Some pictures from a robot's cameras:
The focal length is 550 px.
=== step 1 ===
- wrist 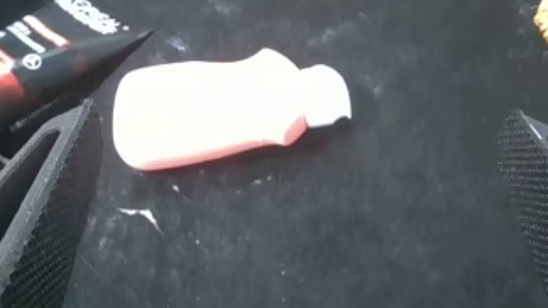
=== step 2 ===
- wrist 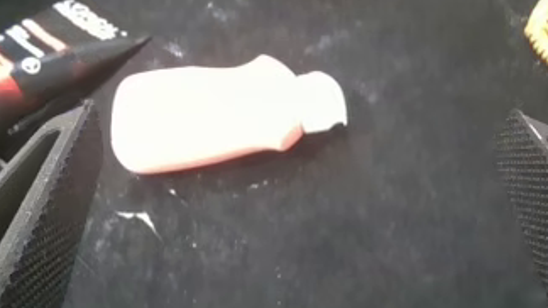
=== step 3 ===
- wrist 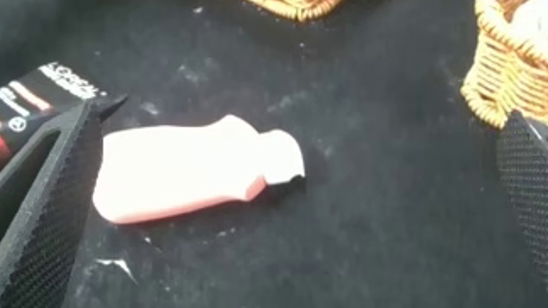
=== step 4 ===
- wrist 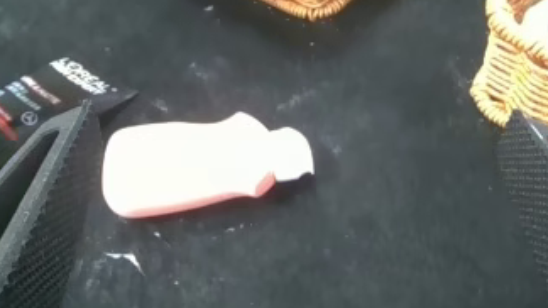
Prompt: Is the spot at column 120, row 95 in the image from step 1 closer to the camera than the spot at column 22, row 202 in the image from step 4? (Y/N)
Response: N

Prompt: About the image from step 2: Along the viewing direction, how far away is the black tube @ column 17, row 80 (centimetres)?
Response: 30.1 cm

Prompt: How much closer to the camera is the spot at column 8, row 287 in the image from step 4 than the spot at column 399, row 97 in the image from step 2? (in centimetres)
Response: 19.7 cm

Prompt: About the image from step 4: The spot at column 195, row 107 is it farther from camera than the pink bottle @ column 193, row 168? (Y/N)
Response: Y

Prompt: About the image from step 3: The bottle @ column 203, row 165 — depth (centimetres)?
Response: 29.6 cm

